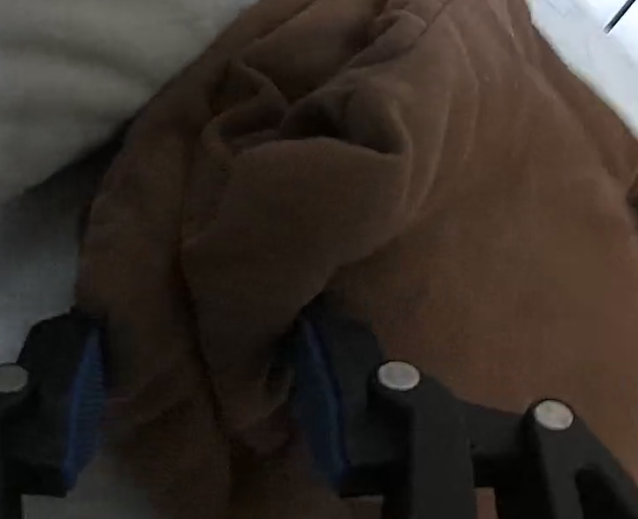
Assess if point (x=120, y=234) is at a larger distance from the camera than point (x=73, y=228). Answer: no
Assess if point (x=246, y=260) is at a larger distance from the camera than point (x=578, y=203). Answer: no
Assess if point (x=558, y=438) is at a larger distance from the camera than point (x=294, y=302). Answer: no
